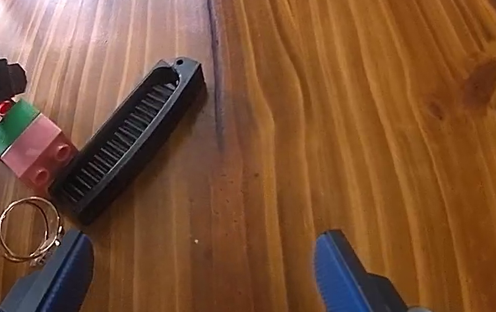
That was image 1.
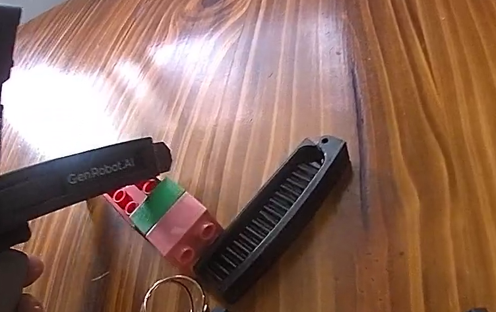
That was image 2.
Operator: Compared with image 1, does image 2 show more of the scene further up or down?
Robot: up
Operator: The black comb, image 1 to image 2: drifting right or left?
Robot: right
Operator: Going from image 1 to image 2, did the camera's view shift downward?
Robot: no
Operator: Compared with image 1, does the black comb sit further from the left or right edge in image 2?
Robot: left
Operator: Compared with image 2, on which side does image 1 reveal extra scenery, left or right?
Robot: right
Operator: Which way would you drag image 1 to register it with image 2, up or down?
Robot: down
